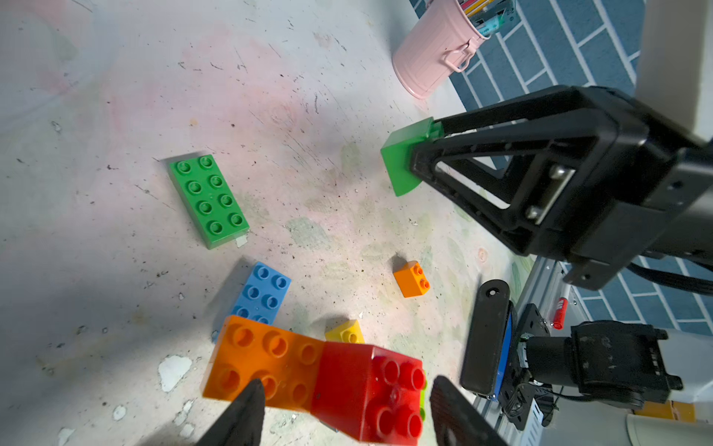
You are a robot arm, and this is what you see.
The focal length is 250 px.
quick one: does the orange brick located at (263, 352) have to move left or right to line up with the gripper?
right
Judging by the picture, is the lego located at (197, 177) right of the gripper or left of it?
left
The orange brick located at (263, 352) is fixed. To meet it, should the lego located at (197, 177) go farther from the camera or closer to the camera? Reply with one of those two words.
closer
With the orange brick located at (263, 352) as the fixed target, is the lego located at (197, 177) moved down or up in the image?
down
